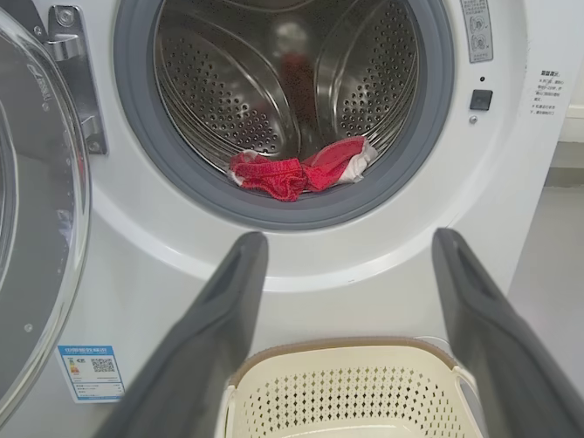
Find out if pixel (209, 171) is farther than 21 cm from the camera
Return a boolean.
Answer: true
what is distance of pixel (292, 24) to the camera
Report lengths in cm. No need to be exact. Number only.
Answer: 71
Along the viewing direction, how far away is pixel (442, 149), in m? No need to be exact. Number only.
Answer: 0.45
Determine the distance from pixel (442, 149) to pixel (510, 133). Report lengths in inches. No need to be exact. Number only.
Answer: 3
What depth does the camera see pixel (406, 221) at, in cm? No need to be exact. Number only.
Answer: 50
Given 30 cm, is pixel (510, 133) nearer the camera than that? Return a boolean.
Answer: false
